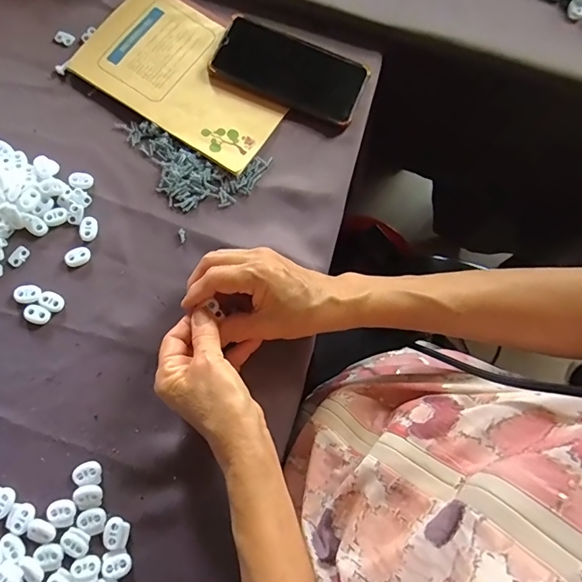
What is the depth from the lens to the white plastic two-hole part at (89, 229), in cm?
39.0
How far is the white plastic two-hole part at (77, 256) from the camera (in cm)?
38.3
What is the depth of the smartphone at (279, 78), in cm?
42.4
